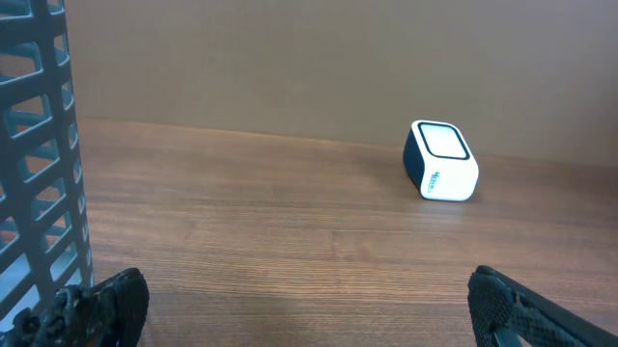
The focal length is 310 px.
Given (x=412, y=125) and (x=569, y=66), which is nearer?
(x=412, y=125)

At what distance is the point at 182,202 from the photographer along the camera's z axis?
39.8 centimetres

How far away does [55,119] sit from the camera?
153 millimetres

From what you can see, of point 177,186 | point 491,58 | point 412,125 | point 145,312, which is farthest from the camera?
point 491,58

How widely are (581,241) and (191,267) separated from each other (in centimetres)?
52.1

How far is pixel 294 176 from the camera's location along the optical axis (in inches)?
19.25

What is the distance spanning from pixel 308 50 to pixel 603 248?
1.757 ft

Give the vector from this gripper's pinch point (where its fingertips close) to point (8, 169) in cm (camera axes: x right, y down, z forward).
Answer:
(-12.6, -3.6, 3.5)

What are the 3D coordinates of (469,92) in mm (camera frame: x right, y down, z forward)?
(306, -159, 600)

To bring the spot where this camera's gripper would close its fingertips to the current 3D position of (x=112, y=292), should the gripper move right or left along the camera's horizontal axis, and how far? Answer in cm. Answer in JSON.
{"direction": "left", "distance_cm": 4.9}

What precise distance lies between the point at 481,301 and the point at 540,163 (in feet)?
2.44

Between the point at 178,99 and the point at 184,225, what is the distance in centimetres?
30.7

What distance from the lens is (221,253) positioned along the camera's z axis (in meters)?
0.33

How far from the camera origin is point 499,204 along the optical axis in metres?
0.50

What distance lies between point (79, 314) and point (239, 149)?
1.606ft

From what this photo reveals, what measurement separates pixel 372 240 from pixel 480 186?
28.2cm

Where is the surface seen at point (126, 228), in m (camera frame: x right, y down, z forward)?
(-0.204, 0.060, 0.345)

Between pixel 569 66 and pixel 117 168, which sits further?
pixel 569 66

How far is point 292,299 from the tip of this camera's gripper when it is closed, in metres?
0.22

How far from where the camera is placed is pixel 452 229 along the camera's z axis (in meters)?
0.42

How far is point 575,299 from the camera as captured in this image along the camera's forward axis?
34.3cm

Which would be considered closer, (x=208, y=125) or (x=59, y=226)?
(x=59, y=226)

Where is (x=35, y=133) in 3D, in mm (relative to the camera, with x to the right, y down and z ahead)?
(-125, -19, 141)

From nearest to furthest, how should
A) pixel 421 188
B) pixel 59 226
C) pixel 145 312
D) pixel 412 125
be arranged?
pixel 145 312 < pixel 59 226 < pixel 421 188 < pixel 412 125

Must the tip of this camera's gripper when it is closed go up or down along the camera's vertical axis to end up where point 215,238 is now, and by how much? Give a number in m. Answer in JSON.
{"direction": "down", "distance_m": 0.038}

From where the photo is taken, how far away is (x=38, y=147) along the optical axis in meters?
0.14

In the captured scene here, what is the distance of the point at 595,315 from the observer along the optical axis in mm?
327
